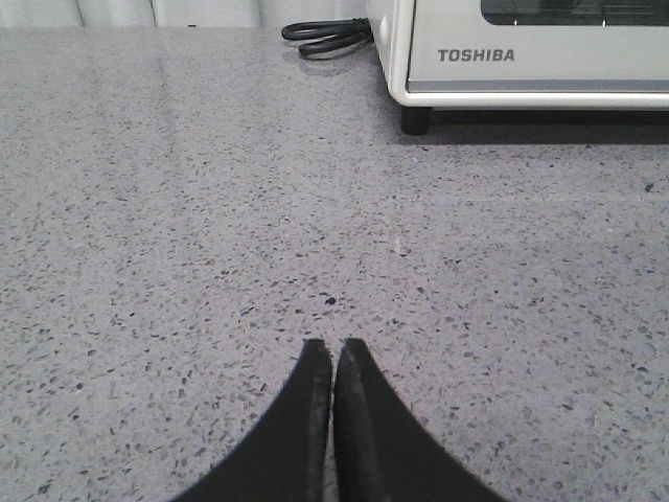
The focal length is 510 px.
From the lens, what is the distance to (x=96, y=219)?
0.246 metres

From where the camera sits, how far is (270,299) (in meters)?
0.199

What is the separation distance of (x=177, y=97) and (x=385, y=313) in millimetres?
260

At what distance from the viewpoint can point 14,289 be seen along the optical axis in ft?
0.672

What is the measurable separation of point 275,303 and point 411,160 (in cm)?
13.5

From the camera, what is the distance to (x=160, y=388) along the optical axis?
166 millimetres

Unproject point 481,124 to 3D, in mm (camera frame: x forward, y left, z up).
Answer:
(333, -94, 68)

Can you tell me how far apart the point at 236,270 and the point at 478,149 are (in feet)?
0.549

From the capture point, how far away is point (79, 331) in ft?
0.611

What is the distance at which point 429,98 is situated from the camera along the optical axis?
0.276m

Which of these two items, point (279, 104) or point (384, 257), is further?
point (279, 104)

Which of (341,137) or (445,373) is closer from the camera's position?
(445,373)

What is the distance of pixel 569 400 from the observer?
0.528ft

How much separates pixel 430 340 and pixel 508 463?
48mm

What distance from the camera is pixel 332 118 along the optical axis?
13.57 inches

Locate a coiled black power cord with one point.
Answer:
[326, 39]

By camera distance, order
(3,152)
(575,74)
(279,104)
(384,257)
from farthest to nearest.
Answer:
1. (279,104)
2. (3,152)
3. (575,74)
4. (384,257)

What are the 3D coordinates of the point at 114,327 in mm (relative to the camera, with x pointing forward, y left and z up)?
(188, 80, -35)
